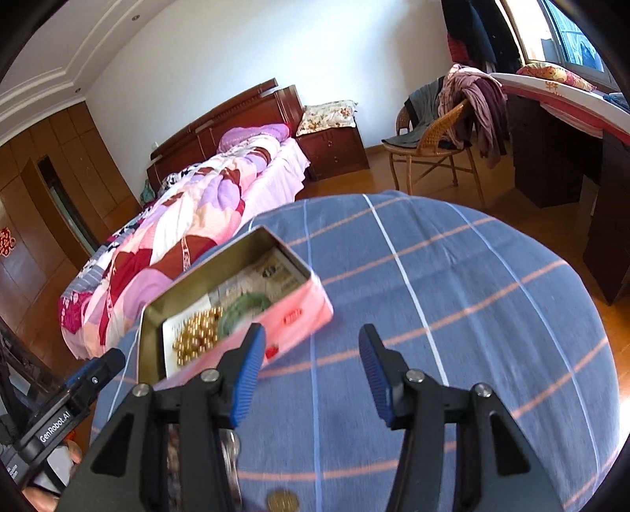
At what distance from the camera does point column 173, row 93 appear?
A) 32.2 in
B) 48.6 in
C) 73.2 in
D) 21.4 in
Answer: C
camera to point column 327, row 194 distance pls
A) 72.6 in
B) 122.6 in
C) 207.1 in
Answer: A
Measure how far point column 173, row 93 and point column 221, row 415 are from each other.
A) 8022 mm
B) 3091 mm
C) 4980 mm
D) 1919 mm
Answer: B
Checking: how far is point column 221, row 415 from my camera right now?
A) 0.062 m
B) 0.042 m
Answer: A
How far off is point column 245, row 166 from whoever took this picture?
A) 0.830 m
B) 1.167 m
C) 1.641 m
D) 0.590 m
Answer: B
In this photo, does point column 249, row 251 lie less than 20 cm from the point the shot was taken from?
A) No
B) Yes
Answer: A
